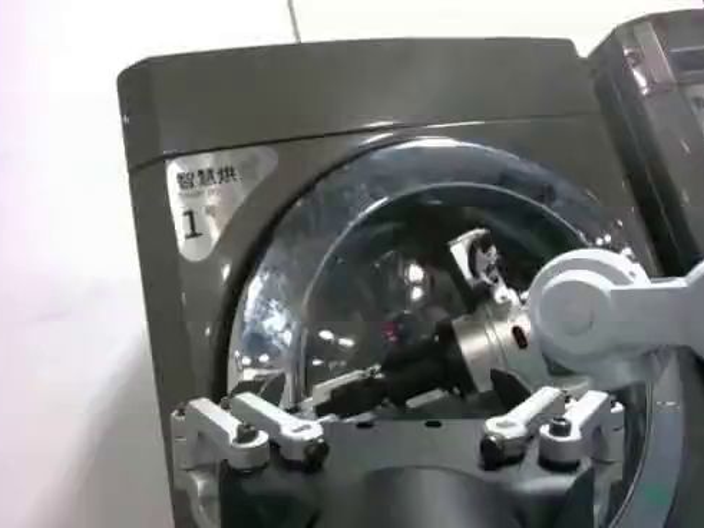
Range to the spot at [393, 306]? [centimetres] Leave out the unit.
56.0
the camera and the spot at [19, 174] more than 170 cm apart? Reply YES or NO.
NO
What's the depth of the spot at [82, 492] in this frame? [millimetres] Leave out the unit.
1135
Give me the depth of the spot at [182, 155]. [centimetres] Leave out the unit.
54.5
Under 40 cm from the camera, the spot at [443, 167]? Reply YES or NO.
NO
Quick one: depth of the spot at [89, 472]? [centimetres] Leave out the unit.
114.8
